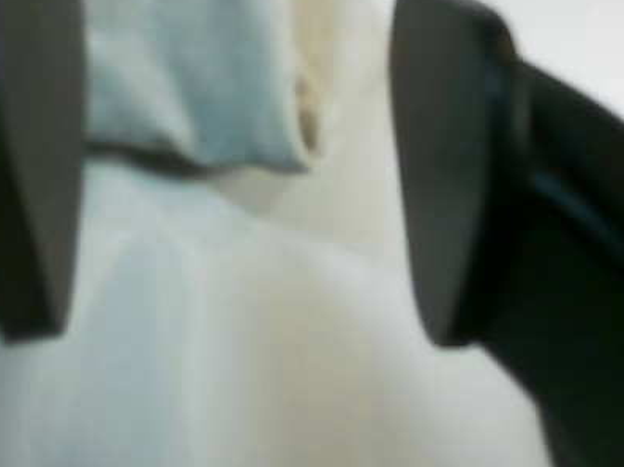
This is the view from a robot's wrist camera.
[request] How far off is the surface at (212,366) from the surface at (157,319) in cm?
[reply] 1.4 centimeters.
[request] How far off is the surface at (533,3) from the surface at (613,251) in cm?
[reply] 12.0 centimeters.
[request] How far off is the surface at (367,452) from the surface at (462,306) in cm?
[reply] 8.6 centimeters.
